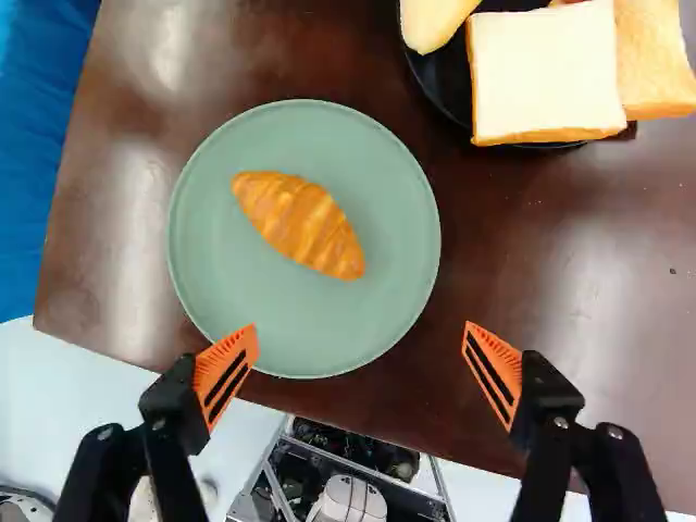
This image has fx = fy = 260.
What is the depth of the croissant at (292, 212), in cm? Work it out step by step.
Physical size ≈ 13.2 cm
Edges: (251, 171), (358, 278)
Size in pixels = sqrt((358 - 251)^2 + (278 - 171)^2) = 151 px
Depth = focal length * physical size / size in pixels = 260 * 13.2 / 151 = 22.7 cm
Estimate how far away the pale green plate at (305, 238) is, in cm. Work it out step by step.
Physical size ≈ 26.0 cm
Edges: (187, 163), (420, 311)
Size in pixels = sqrt((420 - 187)^2 + (311 - 163)^2) = 276 px
Depth = focal length * physical size / size in pixels = 260 * 26.0 / 276 = 24.5 cm
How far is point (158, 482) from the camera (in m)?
0.082
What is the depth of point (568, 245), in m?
0.246
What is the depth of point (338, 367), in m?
0.247
